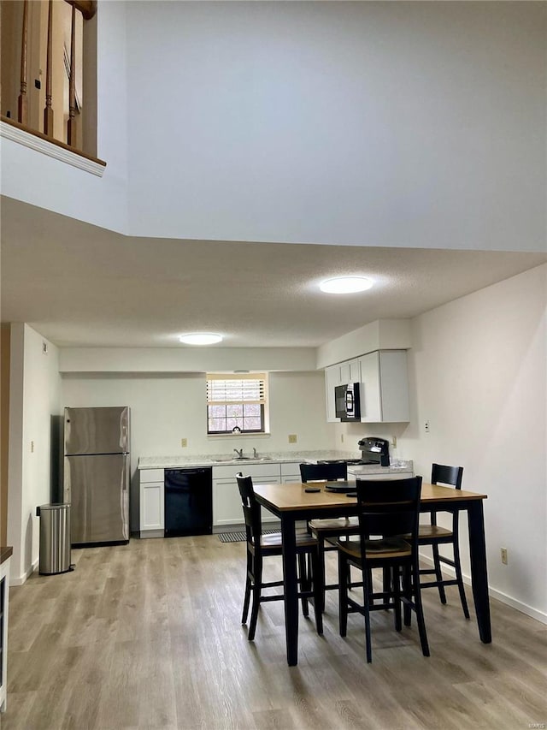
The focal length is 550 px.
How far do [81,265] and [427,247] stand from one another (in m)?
2.07

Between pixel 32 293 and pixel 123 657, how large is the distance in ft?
8.29

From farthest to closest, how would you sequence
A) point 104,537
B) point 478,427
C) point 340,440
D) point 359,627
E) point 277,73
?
point 340,440 → point 104,537 → point 478,427 → point 359,627 → point 277,73

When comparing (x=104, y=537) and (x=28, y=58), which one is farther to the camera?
(x=104, y=537)

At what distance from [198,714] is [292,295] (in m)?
2.84

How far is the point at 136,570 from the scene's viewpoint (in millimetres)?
5195

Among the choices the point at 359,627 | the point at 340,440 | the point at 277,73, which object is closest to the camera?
the point at 277,73

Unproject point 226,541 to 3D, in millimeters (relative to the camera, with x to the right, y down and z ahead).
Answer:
(-532, 2011, 6297)

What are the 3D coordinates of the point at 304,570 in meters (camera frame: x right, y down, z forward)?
(0.22, 1.46, 3.92)

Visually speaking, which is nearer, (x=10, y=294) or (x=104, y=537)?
(x=10, y=294)

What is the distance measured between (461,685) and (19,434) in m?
4.00

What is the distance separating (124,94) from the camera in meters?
2.87

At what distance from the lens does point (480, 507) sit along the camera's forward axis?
3408 mm

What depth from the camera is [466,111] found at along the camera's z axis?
3289 millimetres

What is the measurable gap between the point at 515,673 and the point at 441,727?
71 centimetres

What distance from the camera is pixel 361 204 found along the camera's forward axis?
312 cm

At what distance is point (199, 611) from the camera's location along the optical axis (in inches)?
158

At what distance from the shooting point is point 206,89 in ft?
9.73

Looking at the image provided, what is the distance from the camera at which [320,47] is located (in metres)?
3.13

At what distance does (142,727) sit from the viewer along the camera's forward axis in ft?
8.19

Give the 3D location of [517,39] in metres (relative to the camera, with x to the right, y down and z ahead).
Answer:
(1.49, -1.98, 3.36)

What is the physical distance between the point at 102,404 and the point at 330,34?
531 centimetres

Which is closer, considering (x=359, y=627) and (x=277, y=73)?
(x=277, y=73)
